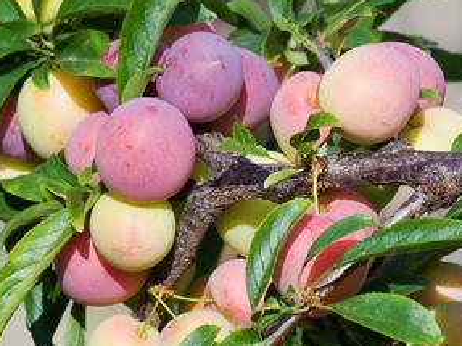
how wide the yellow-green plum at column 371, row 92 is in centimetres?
3 centimetres.
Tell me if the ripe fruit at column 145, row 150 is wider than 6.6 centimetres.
No.
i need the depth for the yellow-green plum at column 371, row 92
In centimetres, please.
62 centimetres.
